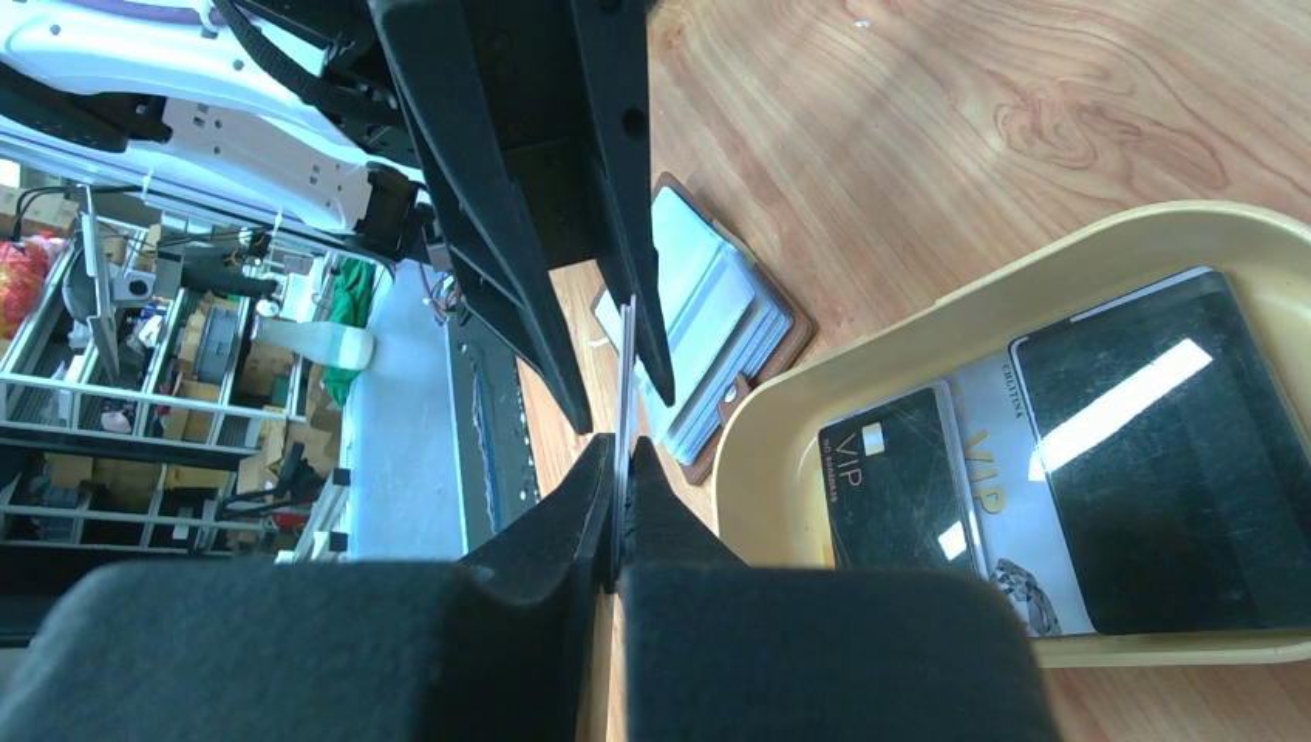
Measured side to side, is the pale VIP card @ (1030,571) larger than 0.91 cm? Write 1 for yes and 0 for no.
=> 1
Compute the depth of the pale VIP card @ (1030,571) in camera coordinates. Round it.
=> Around 0.19 m.
